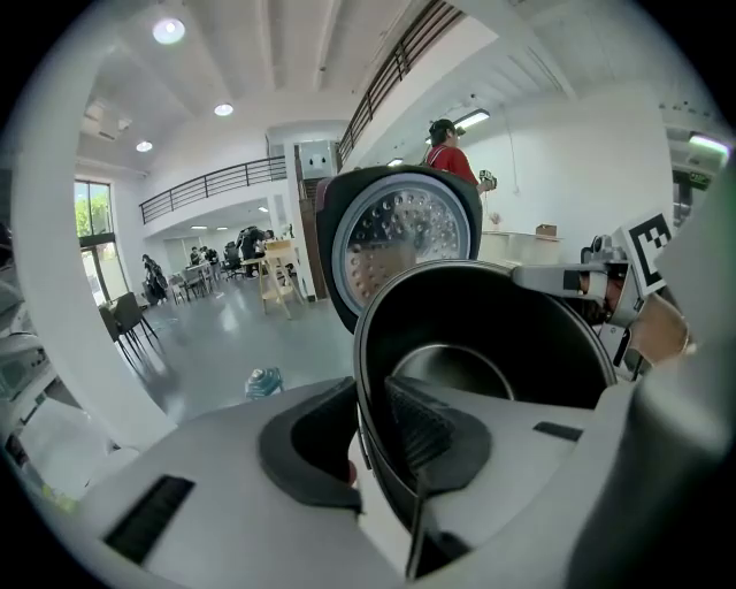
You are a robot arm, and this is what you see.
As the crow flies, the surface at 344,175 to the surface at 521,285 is 0.8 ft.
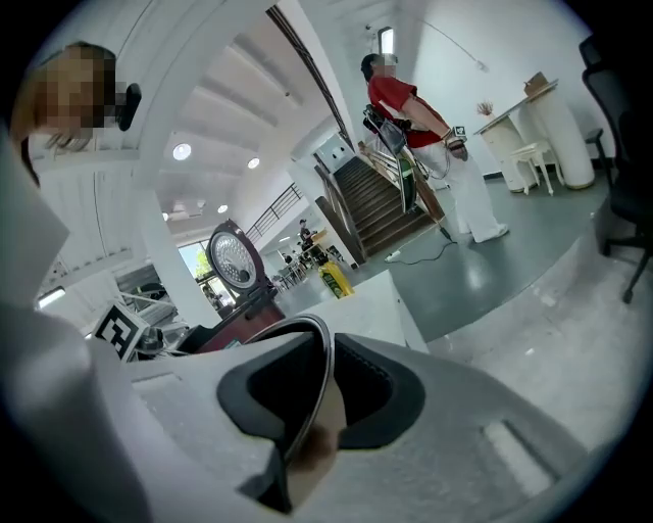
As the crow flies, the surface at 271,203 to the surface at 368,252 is 17.8 ft.
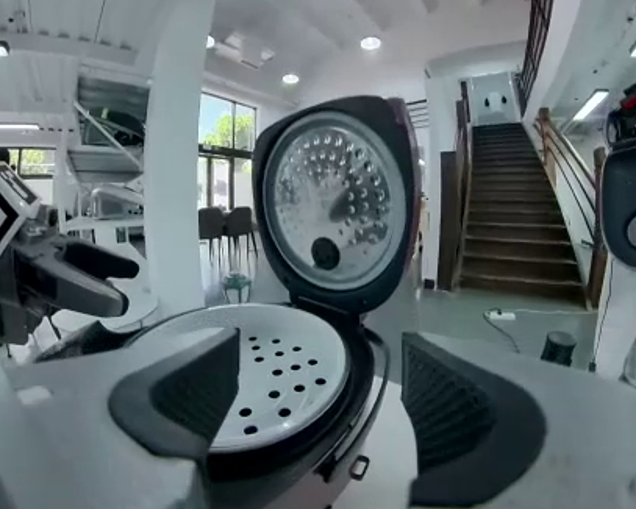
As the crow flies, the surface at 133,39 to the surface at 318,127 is 9.7 ft.
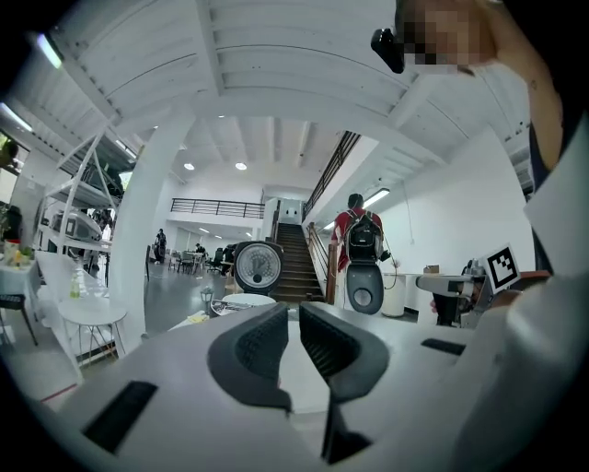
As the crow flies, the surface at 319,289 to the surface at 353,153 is 9.4 ft.
